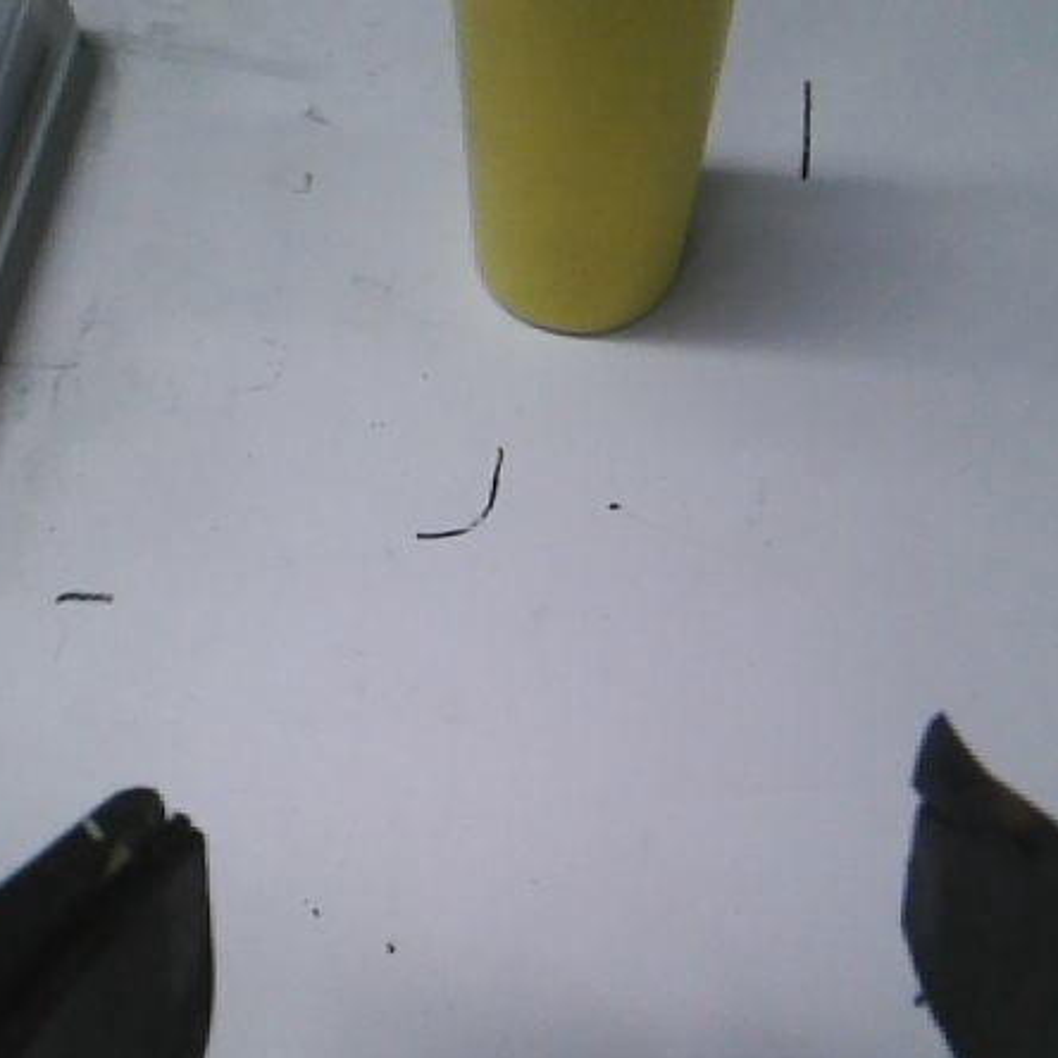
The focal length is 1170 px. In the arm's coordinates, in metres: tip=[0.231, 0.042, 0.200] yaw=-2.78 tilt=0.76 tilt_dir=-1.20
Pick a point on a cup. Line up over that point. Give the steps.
Cup: pixel (589, 94)
Where the gripper would land: (558, 972)
Gap right in the picture: about 0.010 m
Gap up in the picture: about 0.171 m
Picture right, in the arm's axes = (cos(yaw), sin(yaw)) = (cos(-2.78), sin(-2.78)) = (-0.935, -0.354)
Picture up, in the arm's axes = (-sin(yaw), cos(yaw)) = (0.354, -0.935)
Move = gap right * picture right + gap up * picture up = 0.010 * (-0.935, -0.354) + 0.171 * (0.354, -0.935) = (0.051, -0.163) m
New position = tip + move = (0.231, 0.042) + (0.051, -0.163) = (0.282, -0.121) m
Length of the move = sqrt(0.051^2 + (-0.163)^2) = 0.171 m
Lined up already (within 0.02 m)? 0.171 >= 0.02, so no
